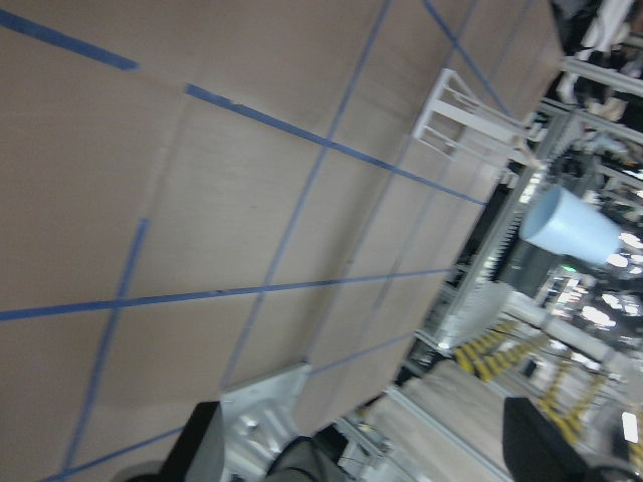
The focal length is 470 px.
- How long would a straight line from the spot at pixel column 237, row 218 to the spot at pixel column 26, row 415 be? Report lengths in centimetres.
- 30.7 cm
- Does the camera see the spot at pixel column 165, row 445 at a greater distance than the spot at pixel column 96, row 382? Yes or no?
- Yes
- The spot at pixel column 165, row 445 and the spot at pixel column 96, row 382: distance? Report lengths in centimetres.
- 24.2 cm
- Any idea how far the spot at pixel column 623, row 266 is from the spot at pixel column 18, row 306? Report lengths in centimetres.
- 63.9 cm
